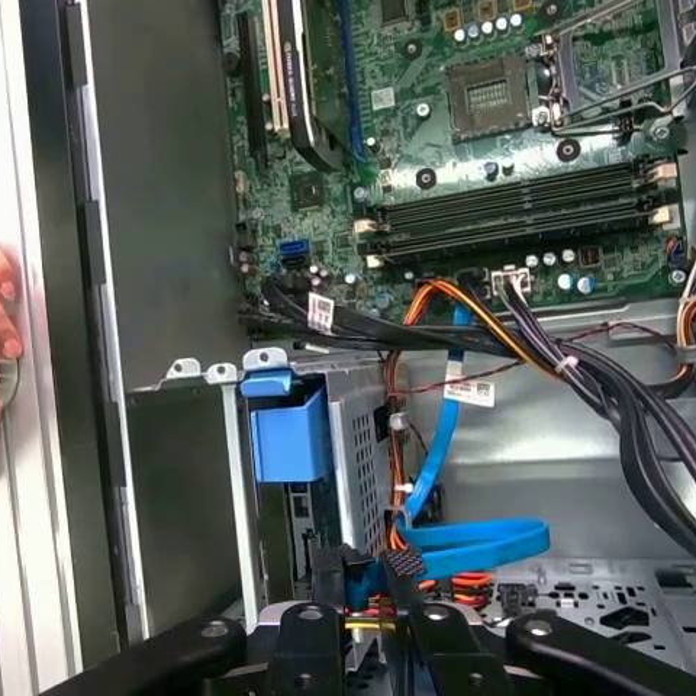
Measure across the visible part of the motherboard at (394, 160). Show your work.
Physical size ≈ 24.7 cm
Endpoints: (234, 160), (676, 160)
Size in pixels = 676 − 234 = 442 px
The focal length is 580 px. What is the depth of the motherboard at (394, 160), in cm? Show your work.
Distance from the camera = focal length × physical size / size in pixels = 580 × 24.7 / 442 = 32.4 cm
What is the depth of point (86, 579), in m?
0.214
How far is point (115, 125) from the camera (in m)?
0.232
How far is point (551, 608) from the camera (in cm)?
28.5
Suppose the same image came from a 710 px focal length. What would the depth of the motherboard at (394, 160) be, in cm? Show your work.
Distance from the camera = focal length × physical size / size in pixels = 710 × 24.7 / 442 = 39.7 cm
